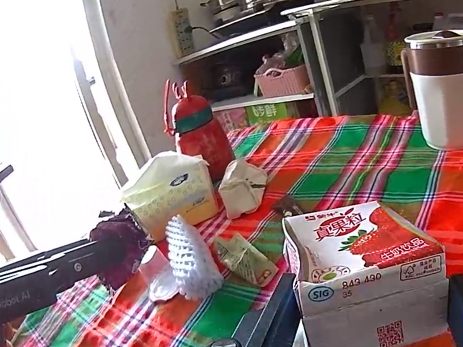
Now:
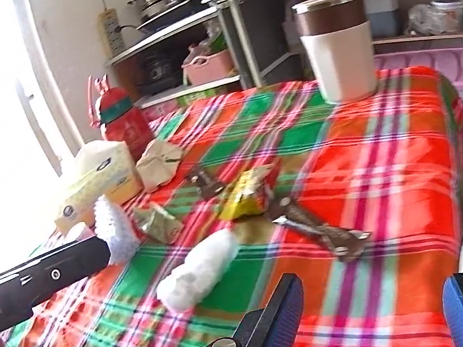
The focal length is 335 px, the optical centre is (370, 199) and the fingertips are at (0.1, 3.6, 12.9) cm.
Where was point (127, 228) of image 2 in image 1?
[208, 260]
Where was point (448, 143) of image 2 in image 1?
out of view
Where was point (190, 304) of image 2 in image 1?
out of view
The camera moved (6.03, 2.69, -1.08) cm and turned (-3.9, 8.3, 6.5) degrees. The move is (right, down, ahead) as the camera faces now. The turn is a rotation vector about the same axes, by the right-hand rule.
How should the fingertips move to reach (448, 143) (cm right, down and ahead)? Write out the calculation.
Match in image 1: out of view, so can't triangulate
Depth: about 30.6 cm
Right of the camera: about 7.3 cm
Down from the camera: about -5.3 cm
Offset = (right, down, depth) - fingertips = (7.3, -5.3, 30.6) - (0.1, 3.6, 12.9) = (7.2, -8.9, 17.7) cm
Would closing now pinch that exact spot? no
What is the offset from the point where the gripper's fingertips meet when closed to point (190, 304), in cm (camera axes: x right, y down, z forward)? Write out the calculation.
Match in image 1: out of view, so can't triangulate
Depth: about 19.1 cm
Right of the camera: about -11.9 cm
Down from the camera: about 7.0 cm
Offset = (right, down, depth) - fingertips = (-11.9, 7.0, 19.1) - (0.1, 3.6, 12.9) = (-12.0, 3.4, 6.2) cm
Would closing now pinch that exact spot? no
